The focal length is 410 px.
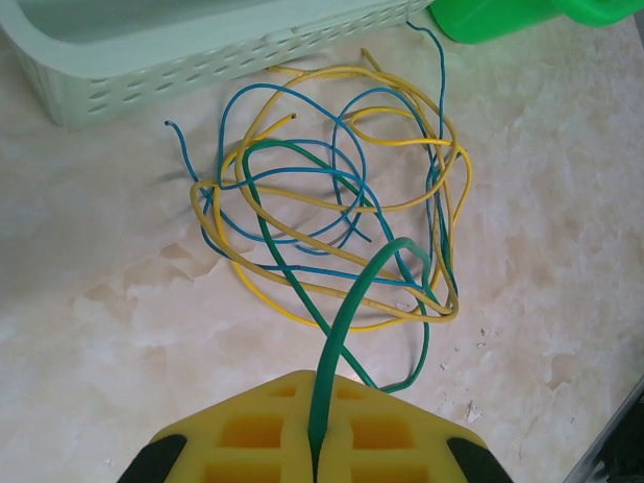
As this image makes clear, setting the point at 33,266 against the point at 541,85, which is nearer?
the point at 33,266

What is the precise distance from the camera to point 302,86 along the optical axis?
0.799 ft

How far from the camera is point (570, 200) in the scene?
37.7 centimetres

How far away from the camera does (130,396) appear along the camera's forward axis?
0.178 m

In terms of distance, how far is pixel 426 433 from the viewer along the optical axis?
66 mm

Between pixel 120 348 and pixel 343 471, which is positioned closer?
pixel 343 471

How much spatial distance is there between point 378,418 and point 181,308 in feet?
0.472

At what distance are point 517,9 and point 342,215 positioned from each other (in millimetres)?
172

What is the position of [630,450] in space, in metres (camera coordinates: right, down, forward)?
(0.273, 0.184, 0.364)

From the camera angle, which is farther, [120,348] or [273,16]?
[120,348]

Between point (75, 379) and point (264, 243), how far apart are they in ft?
0.346

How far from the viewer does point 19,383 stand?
0.158 m

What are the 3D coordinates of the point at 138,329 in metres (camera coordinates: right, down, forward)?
(-0.083, 0.040, 0.183)

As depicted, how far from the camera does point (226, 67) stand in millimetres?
197

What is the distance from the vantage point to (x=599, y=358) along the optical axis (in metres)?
0.370

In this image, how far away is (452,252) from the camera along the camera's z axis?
284 millimetres

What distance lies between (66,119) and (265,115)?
0.099m
